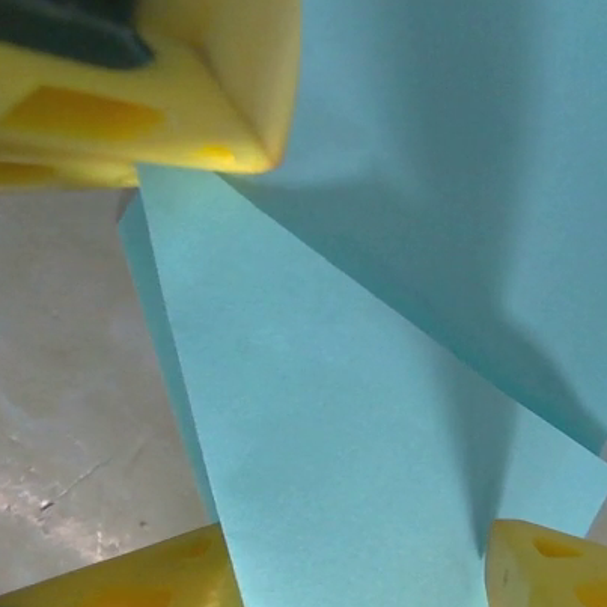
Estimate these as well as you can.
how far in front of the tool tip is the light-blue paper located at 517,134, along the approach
Around 4.8 centimeters forward.
